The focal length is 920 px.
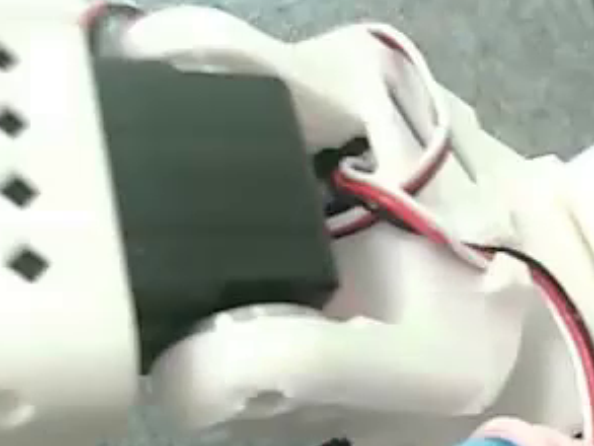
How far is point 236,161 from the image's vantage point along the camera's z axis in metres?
0.132

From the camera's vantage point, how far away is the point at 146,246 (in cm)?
12.0

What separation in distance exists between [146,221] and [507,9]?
0.380 metres

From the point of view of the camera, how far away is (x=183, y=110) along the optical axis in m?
0.132

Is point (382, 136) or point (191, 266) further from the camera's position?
point (382, 136)

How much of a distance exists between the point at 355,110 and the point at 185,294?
0.060 m

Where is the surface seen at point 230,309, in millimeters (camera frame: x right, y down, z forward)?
(-9, 12, 126)

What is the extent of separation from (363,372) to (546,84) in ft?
1.134

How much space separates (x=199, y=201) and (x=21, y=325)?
3.0 cm

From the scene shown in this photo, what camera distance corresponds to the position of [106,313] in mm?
112

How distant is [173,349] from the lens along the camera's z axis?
0.126 metres

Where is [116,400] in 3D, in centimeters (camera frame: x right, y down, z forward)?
(-2.2, 2.1, 11.3)

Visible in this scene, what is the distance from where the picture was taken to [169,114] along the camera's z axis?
0.429 feet

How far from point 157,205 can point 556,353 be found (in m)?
0.096

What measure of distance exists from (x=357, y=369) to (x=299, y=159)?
0.032 m

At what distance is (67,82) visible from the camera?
12.4cm

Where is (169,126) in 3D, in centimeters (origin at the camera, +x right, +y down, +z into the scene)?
(-1.7, -1.3, 13.0)

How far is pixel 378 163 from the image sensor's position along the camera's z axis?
16.4cm

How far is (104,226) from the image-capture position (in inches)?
4.62

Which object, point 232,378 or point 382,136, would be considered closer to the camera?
point 232,378
